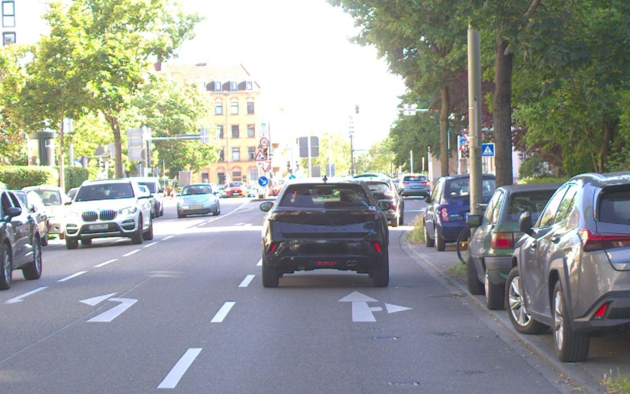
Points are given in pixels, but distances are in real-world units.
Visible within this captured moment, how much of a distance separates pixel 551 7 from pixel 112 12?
4353 cm

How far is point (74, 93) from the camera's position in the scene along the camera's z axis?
2210 inches

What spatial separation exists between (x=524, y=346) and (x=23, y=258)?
11923 mm

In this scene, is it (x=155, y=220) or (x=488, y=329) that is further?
(x=155, y=220)

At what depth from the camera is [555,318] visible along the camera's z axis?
1521 centimetres

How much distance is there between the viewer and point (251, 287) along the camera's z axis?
80.3 ft

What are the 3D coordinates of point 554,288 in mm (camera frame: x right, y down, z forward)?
(2079, 786, 15146)

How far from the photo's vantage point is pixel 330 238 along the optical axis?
2340 cm

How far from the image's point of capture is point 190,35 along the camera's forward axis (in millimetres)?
67649

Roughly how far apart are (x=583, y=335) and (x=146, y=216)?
29786 mm

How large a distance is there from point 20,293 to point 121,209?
17642 mm

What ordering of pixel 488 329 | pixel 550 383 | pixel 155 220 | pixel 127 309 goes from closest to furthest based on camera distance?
pixel 550 383 → pixel 488 329 → pixel 127 309 → pixel 155 220

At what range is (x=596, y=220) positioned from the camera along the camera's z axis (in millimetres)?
13595

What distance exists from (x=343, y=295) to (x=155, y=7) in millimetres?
45097

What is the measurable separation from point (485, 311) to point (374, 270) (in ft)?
13.5

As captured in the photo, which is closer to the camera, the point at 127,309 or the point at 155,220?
the point at 127,309

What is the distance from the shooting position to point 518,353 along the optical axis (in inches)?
605

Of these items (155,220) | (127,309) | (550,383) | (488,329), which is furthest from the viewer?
(155,220)

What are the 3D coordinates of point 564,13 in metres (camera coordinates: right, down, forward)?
(3.63, -2.66, 25.41)

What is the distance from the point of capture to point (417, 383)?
13170mm

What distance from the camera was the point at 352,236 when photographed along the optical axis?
23.6m

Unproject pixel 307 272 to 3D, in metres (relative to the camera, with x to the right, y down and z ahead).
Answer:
(-0.10, 1.03, 23.94)
